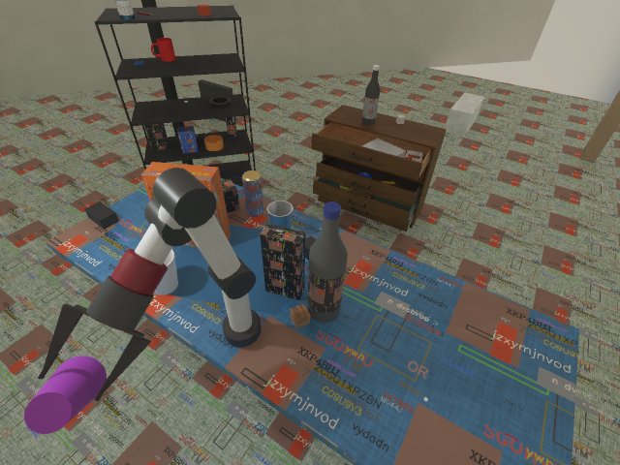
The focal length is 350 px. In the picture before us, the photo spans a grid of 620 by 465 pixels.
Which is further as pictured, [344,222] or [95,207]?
[344,222]

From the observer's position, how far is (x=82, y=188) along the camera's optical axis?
7.697ft

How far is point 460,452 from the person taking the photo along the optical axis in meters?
0.59

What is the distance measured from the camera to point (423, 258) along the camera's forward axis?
1.93 meters

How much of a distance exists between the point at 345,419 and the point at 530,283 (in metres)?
1.61

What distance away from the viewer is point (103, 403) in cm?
131.8

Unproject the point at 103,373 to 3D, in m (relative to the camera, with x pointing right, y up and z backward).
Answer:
(-0.342, -0.233, -0.572)

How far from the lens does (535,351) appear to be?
0.74 meters

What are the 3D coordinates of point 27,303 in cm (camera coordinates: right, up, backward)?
(-134.2, -33.8, -164.6)

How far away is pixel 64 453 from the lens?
1.19 metres

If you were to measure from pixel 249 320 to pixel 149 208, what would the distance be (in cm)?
30.2

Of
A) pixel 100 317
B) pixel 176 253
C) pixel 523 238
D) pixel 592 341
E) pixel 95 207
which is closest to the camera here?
pixel 100 317

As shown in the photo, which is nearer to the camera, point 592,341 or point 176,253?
point 176,253

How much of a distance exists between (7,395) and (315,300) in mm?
1402

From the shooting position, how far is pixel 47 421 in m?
0.46

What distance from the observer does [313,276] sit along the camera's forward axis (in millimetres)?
693

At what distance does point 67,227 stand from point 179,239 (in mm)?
1942

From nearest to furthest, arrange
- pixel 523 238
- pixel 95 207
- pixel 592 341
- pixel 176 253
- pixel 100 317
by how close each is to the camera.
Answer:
pixel 100 317, pixel 176 253, pixel 95 207, pixel 592 341, pixel 523 238

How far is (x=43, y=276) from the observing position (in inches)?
69.71

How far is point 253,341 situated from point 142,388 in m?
0.91

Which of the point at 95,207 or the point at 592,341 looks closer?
the point at 95,207

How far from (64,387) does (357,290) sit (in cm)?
59.4

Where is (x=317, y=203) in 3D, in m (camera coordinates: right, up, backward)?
(0.048, 0.188, -2.277)
